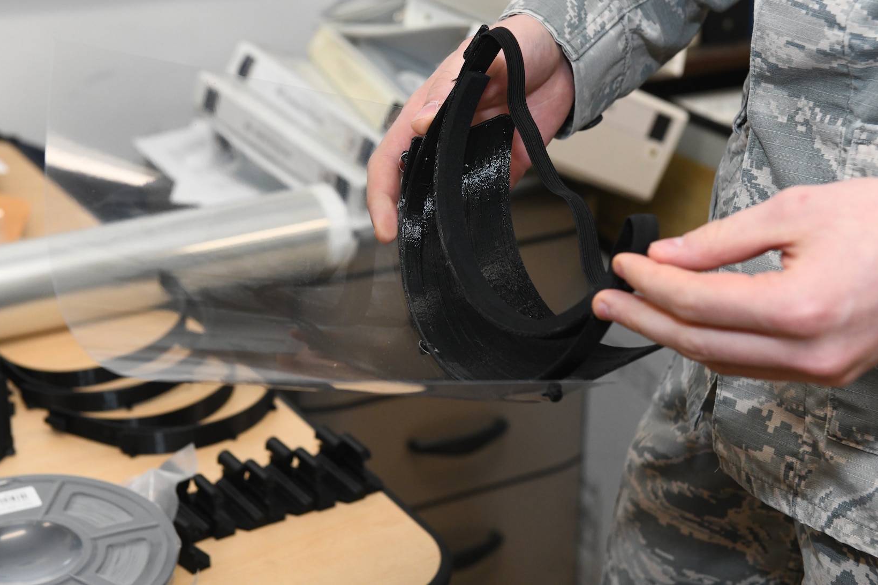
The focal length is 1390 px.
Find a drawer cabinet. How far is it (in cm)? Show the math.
Position in the image: (456, 440)
Edge pixels: (311, 421), (578, 440)
Size in the image = sqrt((578 - 311)^2 + (440 - 421)^2) = 268 px
Actual size: about 26.0 cm
Depth = focal length * actual size / size in the image = 1390 * 26.0 / 268 = 134.9 cm
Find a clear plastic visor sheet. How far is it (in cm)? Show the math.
Position in the image: (229, 236)
Edge pixels: (50, 120), (568, 390)
Size in the image = sqrt((568 - 50)^2 + (390 - 120)^2) = 584 px
Actual size: about 35.8 cm
Depth = focal length * actual size / size in the image = 1390 * 35.8 / 584 = 85.2 cm
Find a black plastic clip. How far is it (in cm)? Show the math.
Position in the image: (345, 465)
Edge pixels: (322, 426), (363, 496)
Size in the image = sqrt((363 - 322)^2 + (496 - 426)^2) = 81 px
Actual size: about 5.3 cm
Depth = focal length * actual size / size in the image = 1390 * 5.3 / 81 = 91.0 cm
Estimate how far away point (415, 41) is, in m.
1.205
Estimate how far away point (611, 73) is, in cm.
82.5
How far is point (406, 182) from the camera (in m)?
0.769
